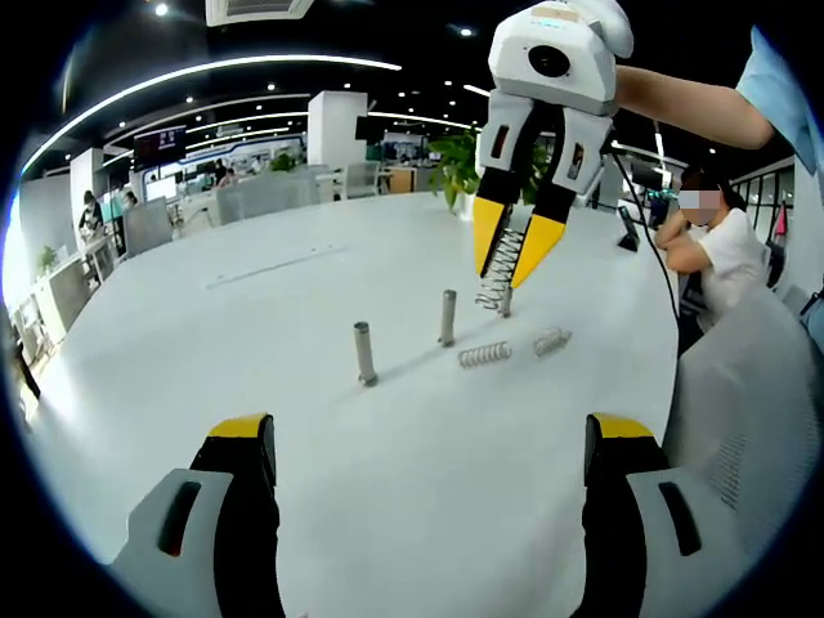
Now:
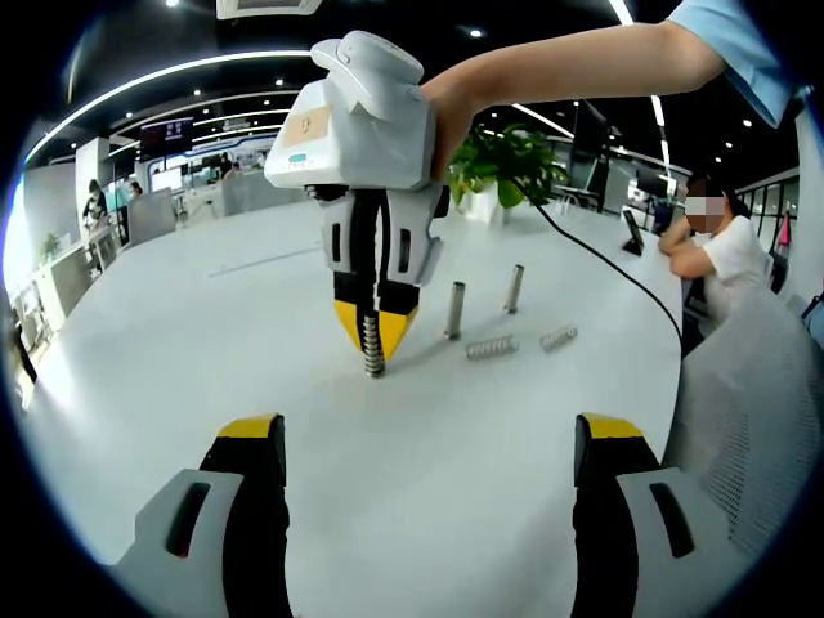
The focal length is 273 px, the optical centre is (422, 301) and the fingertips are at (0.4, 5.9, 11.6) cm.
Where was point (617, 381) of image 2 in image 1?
[613, 382]
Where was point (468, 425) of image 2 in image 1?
[461, 431]
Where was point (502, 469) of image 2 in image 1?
[498, 473]
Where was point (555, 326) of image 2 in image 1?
[549, 329]
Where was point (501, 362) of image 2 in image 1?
[494, 368]
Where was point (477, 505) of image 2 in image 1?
[474, 508]
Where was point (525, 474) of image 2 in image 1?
[522, 477]
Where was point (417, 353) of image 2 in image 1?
[410, 361]
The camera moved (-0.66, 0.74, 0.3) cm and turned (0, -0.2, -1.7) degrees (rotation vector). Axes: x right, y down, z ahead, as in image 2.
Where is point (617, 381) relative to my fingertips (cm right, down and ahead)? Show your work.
Match in image 1: (613, 382)
Lens distortion: too large to triangulate
Estimated depth ≈ 20.8 cm
Right of the camera ≈ 19.0 cm
Down from the camera ≈ 7.9 cm
From the fingertips = (right, down, depth) - fingertips = (19.0, 7.9, 20.8) - (0.4, 5.9, 11.6) = (18.6, 2.0, 9.2) cm
Between the fingers? no
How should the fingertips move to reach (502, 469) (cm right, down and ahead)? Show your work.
Match in image 1: (498, 473)
Lens distortion: too large to triangulate
Estimated depth ≈ 14.3 cm
Right of the camera ≈ 5.0 cm
Down from the camera ≈ 10.6 cm
From the fingertips = (right, down, depth) - fingertips = (5.0, 10.6, 14.3) - (0.4, 5.9, 11.6) = (4.6, 4.7, 2.7) cm
Between the fingers? no
